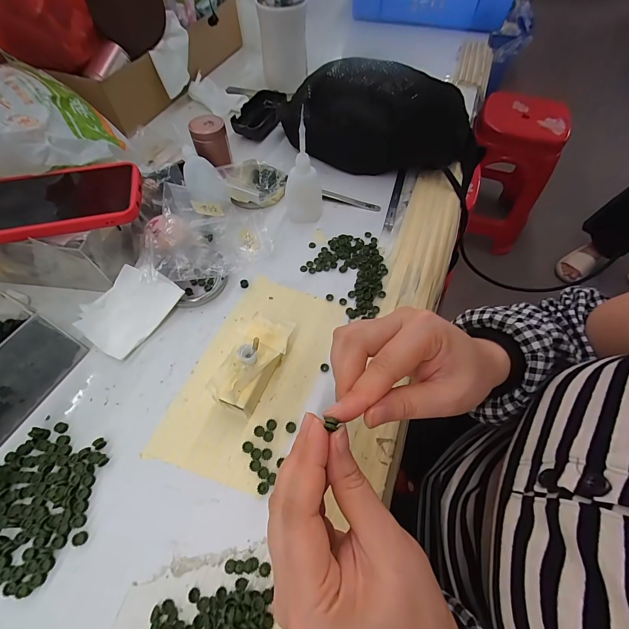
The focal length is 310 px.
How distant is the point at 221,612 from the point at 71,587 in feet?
0.352

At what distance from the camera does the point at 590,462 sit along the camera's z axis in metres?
0.175

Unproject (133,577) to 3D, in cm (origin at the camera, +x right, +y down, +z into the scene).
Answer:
(-12.7, 18.5, 21.9)

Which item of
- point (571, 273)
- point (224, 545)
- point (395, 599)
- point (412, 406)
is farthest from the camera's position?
point (571, 273)

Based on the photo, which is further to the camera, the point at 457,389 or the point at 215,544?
the point at 215,544

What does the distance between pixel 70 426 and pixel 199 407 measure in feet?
0.359

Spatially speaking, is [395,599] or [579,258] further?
[579,258]

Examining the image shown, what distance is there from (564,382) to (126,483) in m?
0.343

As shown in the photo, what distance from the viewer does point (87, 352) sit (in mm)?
302

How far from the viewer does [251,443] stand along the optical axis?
0.855 ft

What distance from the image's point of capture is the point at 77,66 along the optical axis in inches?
16.52

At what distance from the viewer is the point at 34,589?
0.699ft

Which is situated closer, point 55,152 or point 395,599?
point 395,599

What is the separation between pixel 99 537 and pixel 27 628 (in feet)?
0.187

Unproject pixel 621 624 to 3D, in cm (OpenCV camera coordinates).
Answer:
(12.9, 13.0, 13.0)

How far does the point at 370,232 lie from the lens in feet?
1.263

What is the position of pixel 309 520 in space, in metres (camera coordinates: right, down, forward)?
(-0.002, 0.094, 0.142)

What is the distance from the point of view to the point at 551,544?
0.166 meters

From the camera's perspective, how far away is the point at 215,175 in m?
0.375

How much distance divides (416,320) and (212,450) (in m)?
0.195

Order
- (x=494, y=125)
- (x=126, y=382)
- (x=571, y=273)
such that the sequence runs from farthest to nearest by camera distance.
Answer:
1. (x=571, y=273)
2. (x=494, y=125)
3. (x=126, y=382)

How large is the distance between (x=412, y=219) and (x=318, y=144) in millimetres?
166

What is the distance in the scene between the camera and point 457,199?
418 mm
